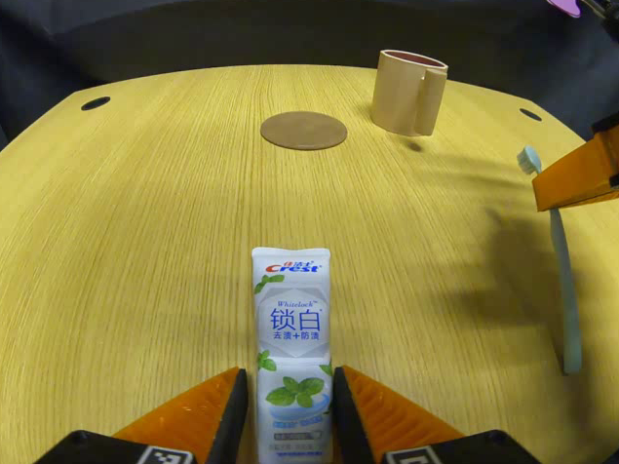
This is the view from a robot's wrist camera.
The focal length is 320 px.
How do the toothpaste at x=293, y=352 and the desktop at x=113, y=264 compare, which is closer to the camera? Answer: the toothpaste
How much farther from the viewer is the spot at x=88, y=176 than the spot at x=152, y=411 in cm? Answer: approximately 14.0 centimeters
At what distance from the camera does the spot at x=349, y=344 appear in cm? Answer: approximately 14.3 centimeters
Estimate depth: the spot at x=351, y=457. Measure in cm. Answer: approximately 7.5 centimeters
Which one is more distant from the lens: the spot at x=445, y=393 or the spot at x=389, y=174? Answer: the spot at x=389, y=174
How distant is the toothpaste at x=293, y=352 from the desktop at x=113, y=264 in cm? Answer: approximately 13.2 centimeters
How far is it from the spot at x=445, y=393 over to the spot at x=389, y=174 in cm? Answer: approximately 18.7 centimeters
